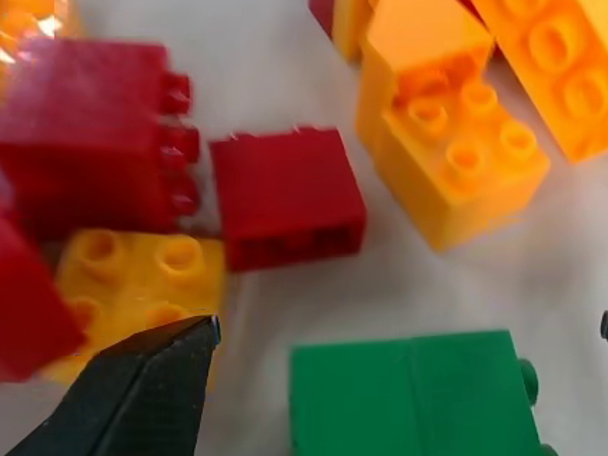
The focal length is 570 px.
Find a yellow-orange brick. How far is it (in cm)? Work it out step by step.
Pixel: (461, 165)
Edge pixels: (416, 97), (504, 221)
Apparent span = sqrt((504 - 416)^2 + (221 - 97)^2) = 152 px
Actual span: about 3.9 cm
Distance from the camera = focal length * actual span / apparent span = 570 * 3.9 / 152 = 14.6 cm
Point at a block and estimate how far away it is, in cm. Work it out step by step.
Pixel: (287, 190)
Edge pixels: (220, 206), (357, 185)
Apparent span = sqrt((357 - 220)^2 + (206 - 185)^2) = 139 px
Actual span: about 3.1 cm
Distance from the camera = focal length * actual span / apparent span = 570 * 3.1 / 139 = 12.7 cm
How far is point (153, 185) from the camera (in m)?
0.112
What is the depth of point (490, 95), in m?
0.141
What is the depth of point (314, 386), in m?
0.096
